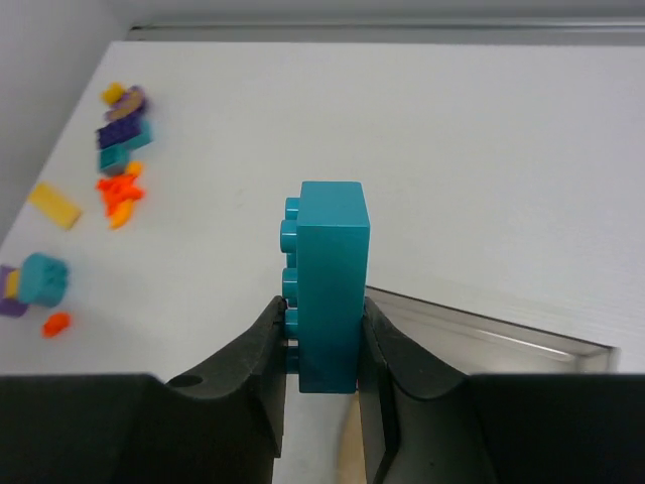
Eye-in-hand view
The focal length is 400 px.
Measured from the camera, the teal brick located at (333, 232) is 105 millimeters away.
Measured from the camera, the spot at (459, 281) is 347 millimeters away.
Measured from the camera, the spot at (504, 248) is 345 millimeters away.
Measured from the camera, the spot at (366, 140) is 425 millimeters away.
